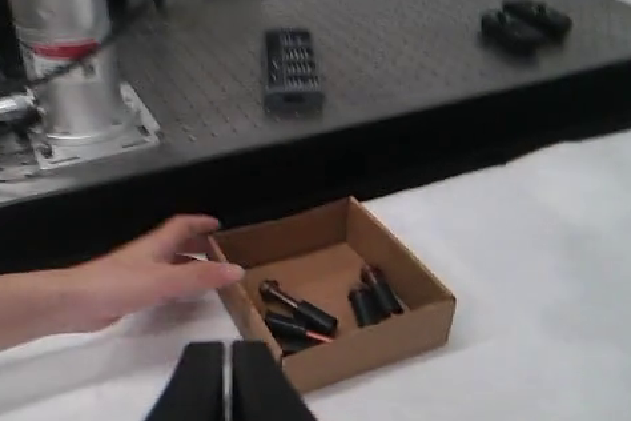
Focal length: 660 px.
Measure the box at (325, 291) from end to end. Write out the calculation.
Physical size ≈ 15.9 cm
Edge pixels: (234, 322), (418, 260)
Size in pixels = sqrt((418 - 234)^2 + (322 - 260)^2) = 194 px
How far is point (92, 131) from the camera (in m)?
0.681
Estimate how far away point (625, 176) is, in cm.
70.7
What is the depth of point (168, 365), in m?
0.525
